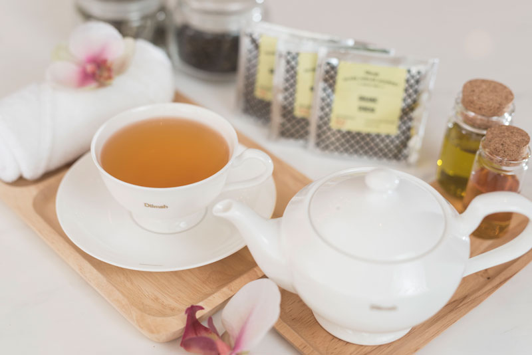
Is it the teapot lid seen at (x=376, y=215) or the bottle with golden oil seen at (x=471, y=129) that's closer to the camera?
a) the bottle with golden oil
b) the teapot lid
b)
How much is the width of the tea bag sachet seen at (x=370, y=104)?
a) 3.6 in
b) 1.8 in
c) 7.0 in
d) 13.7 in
a)
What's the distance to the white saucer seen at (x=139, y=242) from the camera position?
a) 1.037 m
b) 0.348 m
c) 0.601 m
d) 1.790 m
c)
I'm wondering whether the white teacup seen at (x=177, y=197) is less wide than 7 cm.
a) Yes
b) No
b)
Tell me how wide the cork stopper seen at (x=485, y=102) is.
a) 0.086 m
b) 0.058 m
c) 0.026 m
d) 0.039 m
d)
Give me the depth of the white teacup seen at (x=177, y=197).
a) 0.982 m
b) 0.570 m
b)
